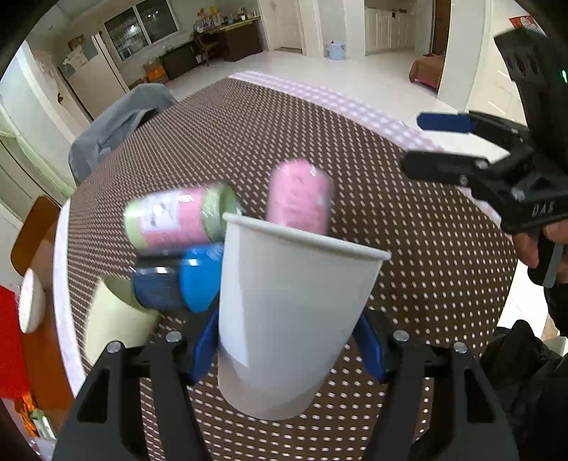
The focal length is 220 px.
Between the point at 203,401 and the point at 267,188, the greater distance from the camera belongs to the point at 267,188.
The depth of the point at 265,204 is 25.8 centimetres.
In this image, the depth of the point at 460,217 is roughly 21.0 centimetres.
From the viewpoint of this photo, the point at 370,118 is 31.5 centimetres away.
